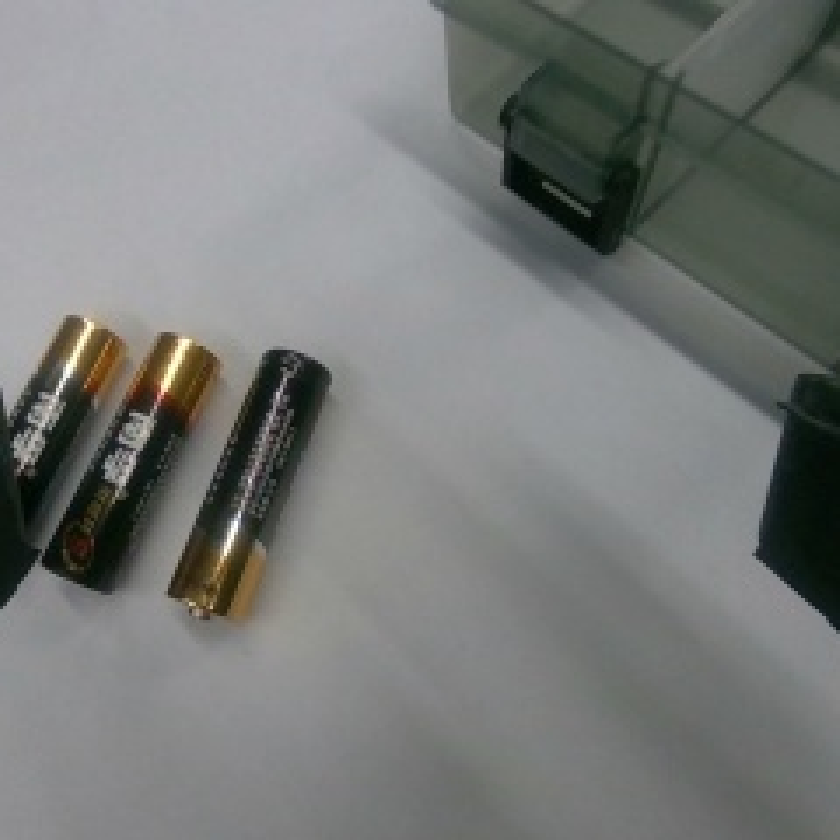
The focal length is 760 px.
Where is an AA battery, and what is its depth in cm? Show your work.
Location: (218, 572)
Opposite edges: (201, 617), (305, 358)
Size in pixels = √((305 − 201)² + (617 − 358)²) = 279 px
Real size ≈ 4.9 cm
Distance from the camera = focal length × real size ÷ size in pixels = 760 × 4.9 ÷ 279 = 13.3 cm
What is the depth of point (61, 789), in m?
0.13
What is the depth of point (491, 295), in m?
0.15
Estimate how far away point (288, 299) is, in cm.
15.9
